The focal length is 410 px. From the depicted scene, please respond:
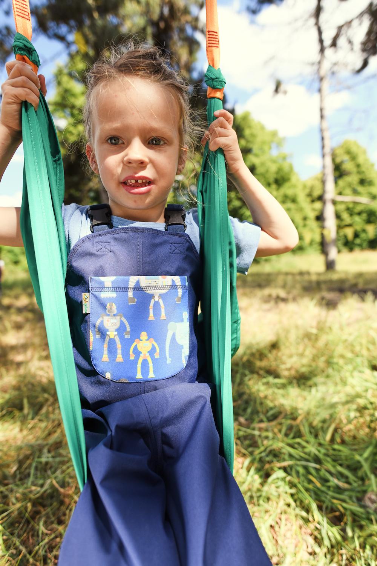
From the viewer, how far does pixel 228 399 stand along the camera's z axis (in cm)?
111

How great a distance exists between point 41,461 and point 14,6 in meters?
1.88

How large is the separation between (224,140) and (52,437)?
1.79 m

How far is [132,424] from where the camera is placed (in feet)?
3.41

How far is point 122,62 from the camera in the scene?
1.28m

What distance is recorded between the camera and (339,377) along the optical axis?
2.59 m

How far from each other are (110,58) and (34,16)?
3.44 m

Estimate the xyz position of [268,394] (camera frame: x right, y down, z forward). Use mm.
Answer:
(495, 694, 2553)

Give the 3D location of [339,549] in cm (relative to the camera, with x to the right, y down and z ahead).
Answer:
(56, 99, 152)

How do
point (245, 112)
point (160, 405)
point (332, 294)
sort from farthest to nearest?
point (245, 112)
point (332, 294)
point (160, 405)

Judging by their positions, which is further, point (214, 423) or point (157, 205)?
point (157, 205)

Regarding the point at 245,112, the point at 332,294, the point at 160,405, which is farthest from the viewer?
the point at 245,112

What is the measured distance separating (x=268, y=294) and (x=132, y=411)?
4.55 meters

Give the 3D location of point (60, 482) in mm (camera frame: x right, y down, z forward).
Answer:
(-588, 919, 1893)

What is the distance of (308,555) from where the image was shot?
5.00 ft

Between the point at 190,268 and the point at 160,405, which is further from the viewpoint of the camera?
the point at 190,268

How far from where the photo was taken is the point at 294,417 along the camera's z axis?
7.49ft

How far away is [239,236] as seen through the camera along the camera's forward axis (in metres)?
1.34

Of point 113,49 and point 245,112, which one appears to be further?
point 245,112

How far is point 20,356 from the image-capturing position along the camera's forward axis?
11.5 ft

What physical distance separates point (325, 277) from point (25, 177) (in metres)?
6.99

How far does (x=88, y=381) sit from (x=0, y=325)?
365cm

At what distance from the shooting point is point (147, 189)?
122 centimetres
